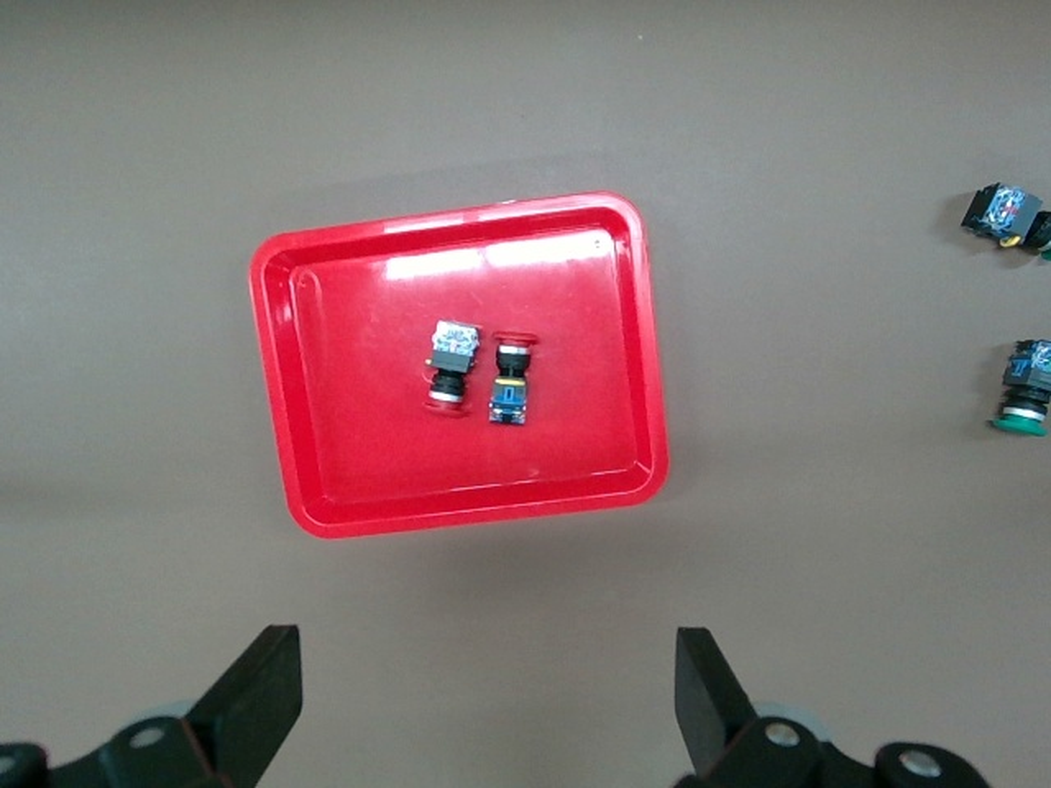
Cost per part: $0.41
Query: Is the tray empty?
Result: No, the tray has a couple of small parts lying in it.
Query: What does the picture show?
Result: A red tray holding two small red-capped push buttons sits on a plain grey surface, with two green-capped ones off to the right and black gripper fingers at the bottom.
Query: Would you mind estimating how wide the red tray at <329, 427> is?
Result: About 33.2 cm
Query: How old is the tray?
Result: I can't tell the tray's age from the photo.
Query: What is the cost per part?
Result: The cost per part is $0.41.
